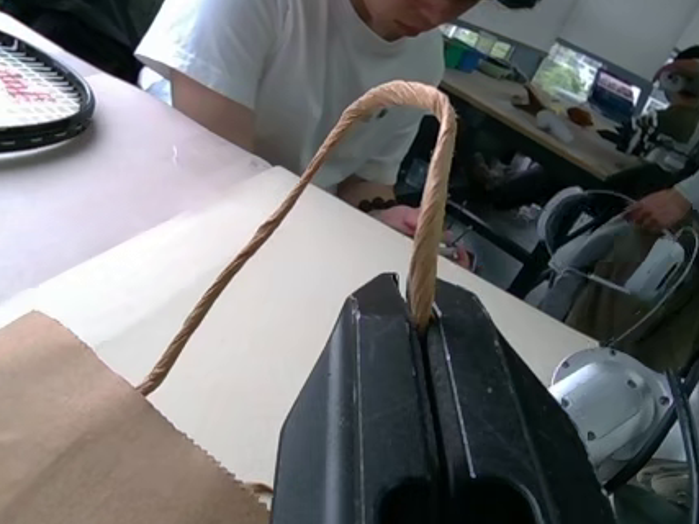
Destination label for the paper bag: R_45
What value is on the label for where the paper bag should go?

R_45

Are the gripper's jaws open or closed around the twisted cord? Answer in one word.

Closed

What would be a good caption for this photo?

A black gripper holds the twisted handle of a brown paper bag above a pale table.

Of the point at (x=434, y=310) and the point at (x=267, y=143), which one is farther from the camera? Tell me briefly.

the point at (x=267, y=143)

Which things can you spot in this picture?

There's a black gripper, a brown paper bag with a twisted handle, part of a racket, a table, a person in a white shirt and some white robotic-looking equipment.

